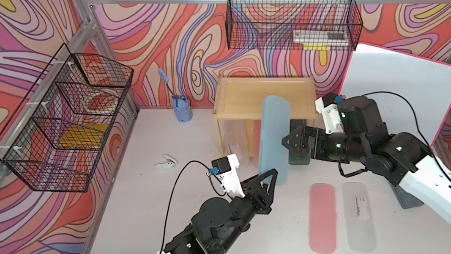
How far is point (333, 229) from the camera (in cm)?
90.7
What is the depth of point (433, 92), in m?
0.96
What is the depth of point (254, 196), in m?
0.61
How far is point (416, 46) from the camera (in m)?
1.06
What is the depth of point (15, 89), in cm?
68.6
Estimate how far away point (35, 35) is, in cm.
74.6
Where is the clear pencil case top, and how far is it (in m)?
(359, 224), 0.924 m
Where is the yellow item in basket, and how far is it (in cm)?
(85, 137), 73.2 cm
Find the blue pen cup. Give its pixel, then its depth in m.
(183, 106), 1.130 m
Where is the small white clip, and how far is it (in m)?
(168, 166), 1.041 m
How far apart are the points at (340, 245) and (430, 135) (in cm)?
46.9
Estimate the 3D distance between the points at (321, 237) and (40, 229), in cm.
73.0
